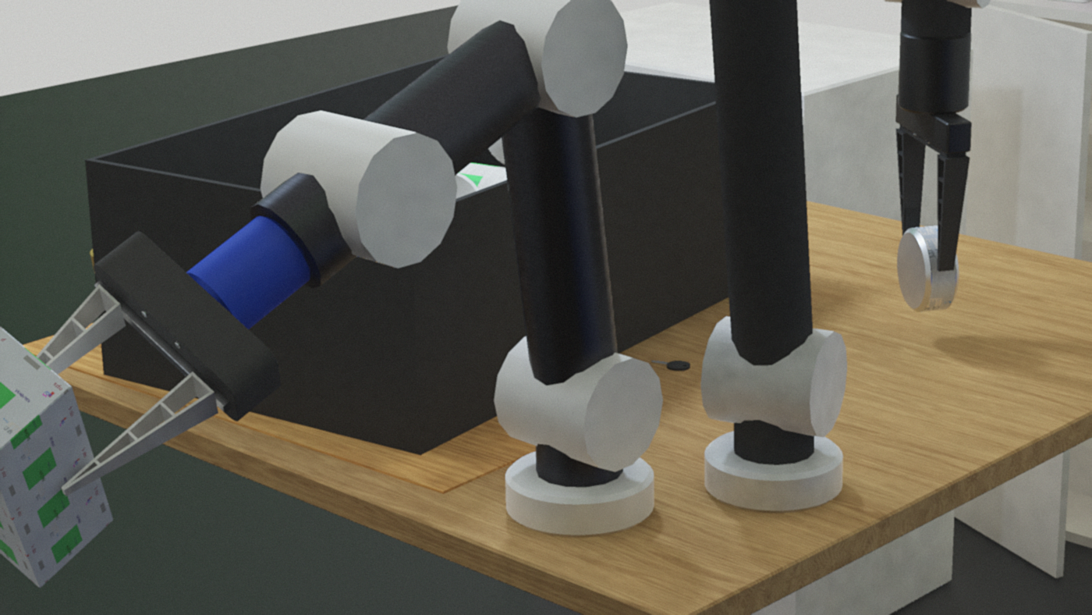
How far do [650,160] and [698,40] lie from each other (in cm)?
117.4

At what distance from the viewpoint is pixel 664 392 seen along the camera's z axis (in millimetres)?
2143

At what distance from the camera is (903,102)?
217.3cm

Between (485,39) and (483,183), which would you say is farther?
(483,183)

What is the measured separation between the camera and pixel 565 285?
69.58 inches

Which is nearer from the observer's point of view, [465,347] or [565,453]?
[565,453]

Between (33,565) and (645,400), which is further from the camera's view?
(645,400)

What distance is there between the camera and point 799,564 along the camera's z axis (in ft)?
5.820

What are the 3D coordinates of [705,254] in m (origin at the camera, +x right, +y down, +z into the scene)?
(0.169, -0.056, 2.356)

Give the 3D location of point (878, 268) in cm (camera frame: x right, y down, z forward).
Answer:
(37.5, -4.3, 250.9)

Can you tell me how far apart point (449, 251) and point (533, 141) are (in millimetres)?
281

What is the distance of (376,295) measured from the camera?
1.973m

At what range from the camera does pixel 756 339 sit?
6.011 feet

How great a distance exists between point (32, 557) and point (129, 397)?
683 millimetres

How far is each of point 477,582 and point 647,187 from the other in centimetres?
148.9

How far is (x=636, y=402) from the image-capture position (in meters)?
1.821

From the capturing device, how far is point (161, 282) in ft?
4.937

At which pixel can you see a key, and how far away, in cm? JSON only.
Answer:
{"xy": [674, 365], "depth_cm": 220.6}
